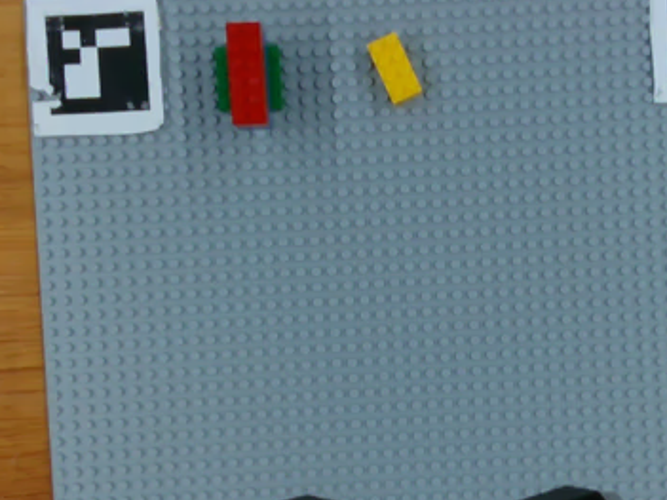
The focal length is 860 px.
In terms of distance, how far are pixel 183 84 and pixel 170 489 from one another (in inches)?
8.16

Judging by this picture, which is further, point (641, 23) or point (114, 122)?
point (114, 122)

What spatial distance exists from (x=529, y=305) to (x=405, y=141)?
0.10m

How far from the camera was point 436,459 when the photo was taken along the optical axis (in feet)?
1.43

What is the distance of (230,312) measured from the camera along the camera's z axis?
1.477ft

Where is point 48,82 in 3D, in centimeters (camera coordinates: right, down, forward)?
(-14.2, -8.4, 46.1)

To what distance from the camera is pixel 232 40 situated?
1.382ft

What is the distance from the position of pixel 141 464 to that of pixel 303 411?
0.09 m

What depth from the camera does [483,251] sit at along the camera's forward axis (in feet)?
1.43

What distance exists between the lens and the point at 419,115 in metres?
0.44

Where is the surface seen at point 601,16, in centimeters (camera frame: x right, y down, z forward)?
(13.6, -12.0, 43.1)

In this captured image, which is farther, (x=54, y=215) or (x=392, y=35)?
(x=54, y=215)

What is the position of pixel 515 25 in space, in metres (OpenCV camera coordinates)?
(0.093, -0.115, 0.435)

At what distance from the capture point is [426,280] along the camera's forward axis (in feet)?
1.44

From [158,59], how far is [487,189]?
0.588 feet

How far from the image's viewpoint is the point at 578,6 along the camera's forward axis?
0.43 metres

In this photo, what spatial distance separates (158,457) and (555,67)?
0.935 ft

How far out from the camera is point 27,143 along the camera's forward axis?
1.524 feet

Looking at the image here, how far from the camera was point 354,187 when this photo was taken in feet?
1.46

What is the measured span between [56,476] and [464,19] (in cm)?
31.3
